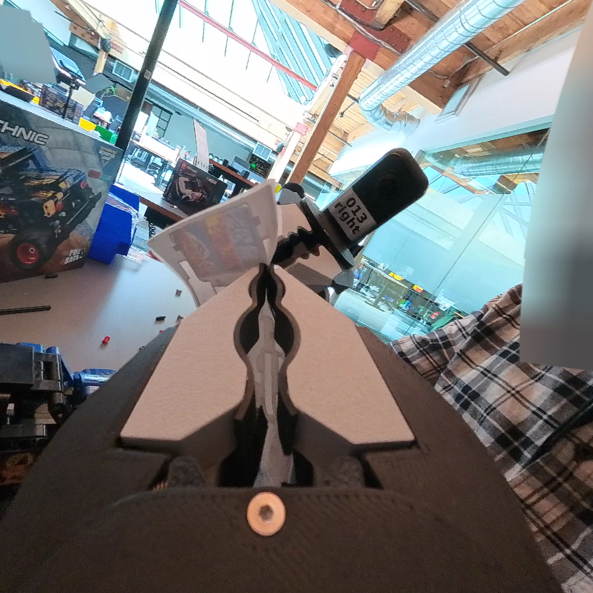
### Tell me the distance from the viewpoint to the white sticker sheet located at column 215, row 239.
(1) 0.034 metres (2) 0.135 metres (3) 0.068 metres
2

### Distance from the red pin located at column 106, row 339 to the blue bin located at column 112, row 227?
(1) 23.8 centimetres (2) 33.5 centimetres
1

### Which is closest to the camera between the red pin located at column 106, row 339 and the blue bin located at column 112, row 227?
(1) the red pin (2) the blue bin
1

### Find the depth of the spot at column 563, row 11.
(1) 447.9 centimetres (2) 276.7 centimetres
2

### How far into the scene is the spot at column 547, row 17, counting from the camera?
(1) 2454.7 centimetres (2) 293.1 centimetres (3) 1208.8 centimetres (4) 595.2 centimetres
2

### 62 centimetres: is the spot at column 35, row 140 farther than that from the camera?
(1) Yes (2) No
2

